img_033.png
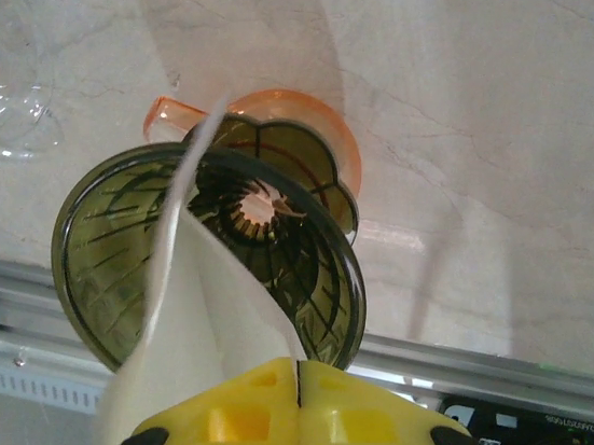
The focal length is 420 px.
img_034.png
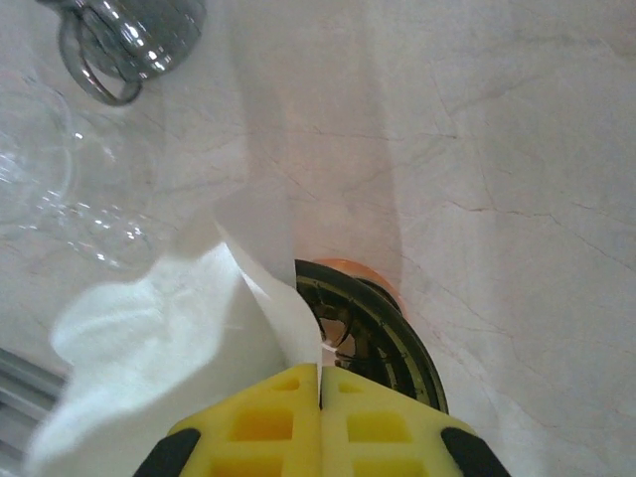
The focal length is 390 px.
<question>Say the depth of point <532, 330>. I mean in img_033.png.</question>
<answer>Approx. 0.312 metres</answer>
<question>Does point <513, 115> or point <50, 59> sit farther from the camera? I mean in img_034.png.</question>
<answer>Point <50, 59></answer>
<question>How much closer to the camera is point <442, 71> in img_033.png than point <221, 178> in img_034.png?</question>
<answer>0.052 metres</answer>
